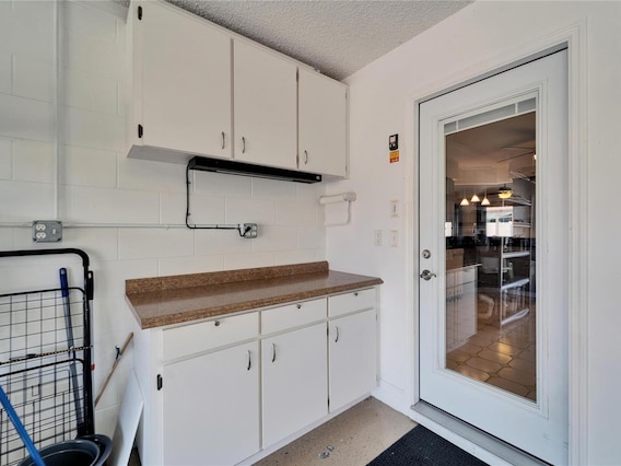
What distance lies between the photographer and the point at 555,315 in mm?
1427

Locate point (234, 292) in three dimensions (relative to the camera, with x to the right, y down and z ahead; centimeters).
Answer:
(-46, 37, 180)

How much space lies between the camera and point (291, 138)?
2.08 m

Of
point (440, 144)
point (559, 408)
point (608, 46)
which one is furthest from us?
point (440, 144)

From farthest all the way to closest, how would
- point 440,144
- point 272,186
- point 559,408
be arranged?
point 272,186 → point 440,144 → point 559,408

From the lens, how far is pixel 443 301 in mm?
1962

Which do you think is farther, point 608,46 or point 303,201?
point 303,201

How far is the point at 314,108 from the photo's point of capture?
2.23 metres

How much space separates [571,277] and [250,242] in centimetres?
196

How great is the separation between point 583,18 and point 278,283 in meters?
2.14

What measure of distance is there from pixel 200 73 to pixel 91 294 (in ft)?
4.51

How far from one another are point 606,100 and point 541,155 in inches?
12.9

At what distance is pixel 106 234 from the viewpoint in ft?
5.77

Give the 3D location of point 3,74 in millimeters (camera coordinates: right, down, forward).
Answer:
(-1545, -799, 1539)

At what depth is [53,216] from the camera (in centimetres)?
162

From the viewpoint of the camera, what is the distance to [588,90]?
1.24m

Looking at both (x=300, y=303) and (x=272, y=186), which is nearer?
(x=300, y=303)

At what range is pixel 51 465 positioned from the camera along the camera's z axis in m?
1.43

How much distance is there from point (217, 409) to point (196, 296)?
1.96ft

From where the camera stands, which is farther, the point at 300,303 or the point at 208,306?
the point at 300,303

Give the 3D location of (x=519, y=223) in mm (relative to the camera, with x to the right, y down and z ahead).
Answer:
(1195, -53, 1591)

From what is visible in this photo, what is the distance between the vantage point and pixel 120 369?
181 centimetres

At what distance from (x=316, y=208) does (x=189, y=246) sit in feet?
3.73
